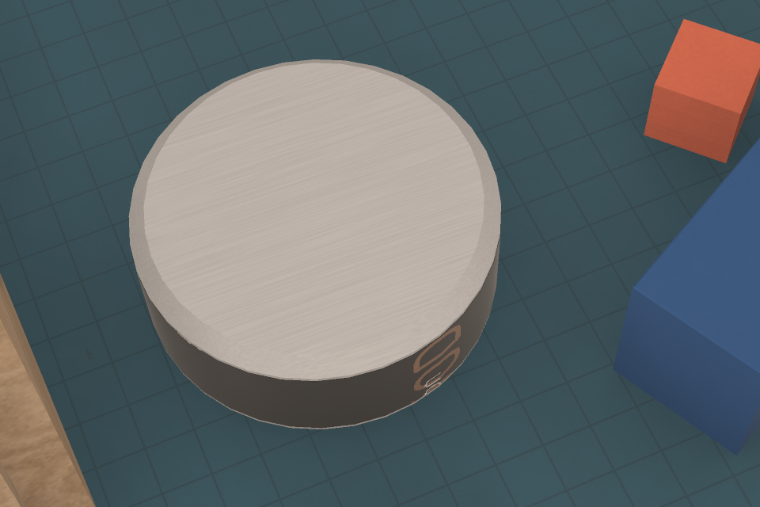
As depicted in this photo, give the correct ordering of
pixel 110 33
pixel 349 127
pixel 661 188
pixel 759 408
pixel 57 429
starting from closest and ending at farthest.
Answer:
pixel 57 429 → pixel 759 408 → pixel 349 127 → pixel 661 188 → pixel 110 33

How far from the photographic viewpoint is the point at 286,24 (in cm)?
43.1

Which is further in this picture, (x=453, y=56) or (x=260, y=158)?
(x=453, y=56)

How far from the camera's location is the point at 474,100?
0.417 meters

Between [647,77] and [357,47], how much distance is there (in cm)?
7.7

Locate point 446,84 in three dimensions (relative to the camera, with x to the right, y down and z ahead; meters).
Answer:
(0.017, -0.044, 0.420)

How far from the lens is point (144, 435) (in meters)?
0.373

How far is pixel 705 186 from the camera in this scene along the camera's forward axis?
0.402 metres

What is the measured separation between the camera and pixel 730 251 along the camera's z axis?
0.346m

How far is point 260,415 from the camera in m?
0.366

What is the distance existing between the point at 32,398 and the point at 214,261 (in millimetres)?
71

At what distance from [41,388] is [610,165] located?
15.8 centimetres

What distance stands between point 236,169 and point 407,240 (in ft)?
0.142

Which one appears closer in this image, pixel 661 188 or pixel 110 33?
pixel 661 188

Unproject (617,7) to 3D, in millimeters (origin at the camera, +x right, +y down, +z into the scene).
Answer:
(64, -66, 431)

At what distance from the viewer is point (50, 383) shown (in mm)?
380

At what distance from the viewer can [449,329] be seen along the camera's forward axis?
13.83 inches
